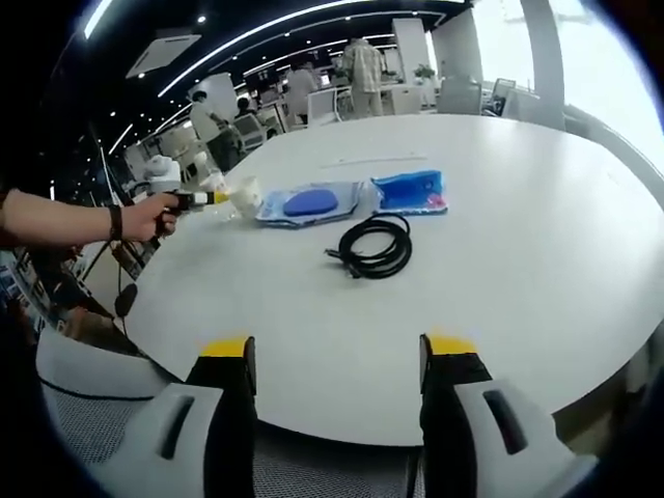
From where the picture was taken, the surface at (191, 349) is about 24cm away.
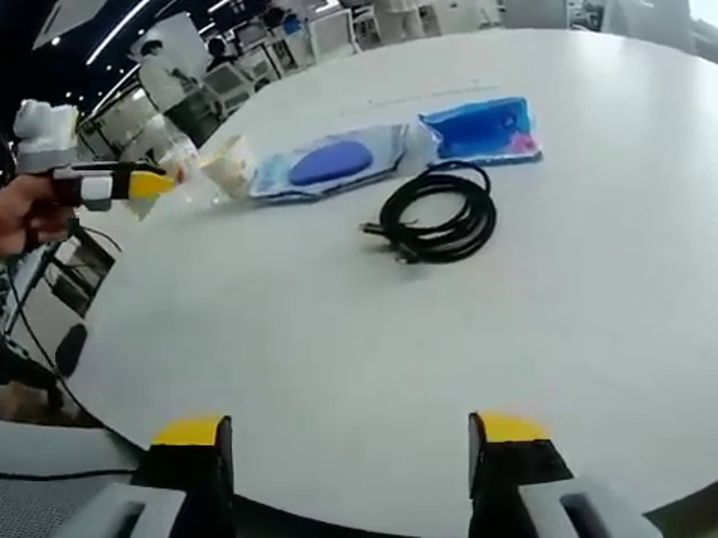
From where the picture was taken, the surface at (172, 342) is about 28cm away.
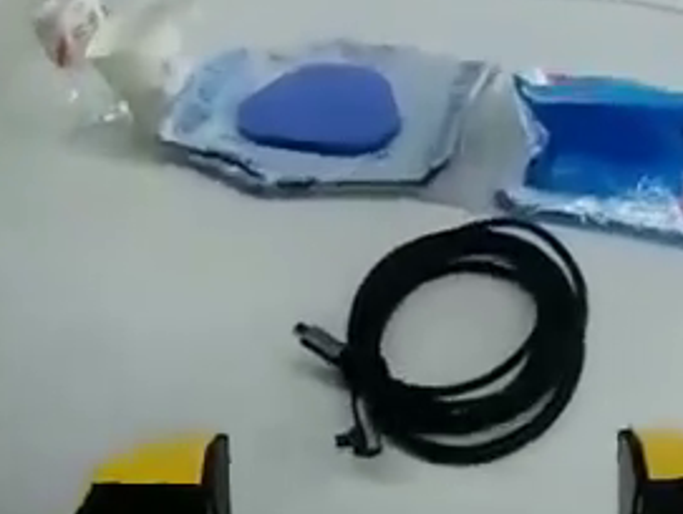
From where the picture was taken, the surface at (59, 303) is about 30cm away.
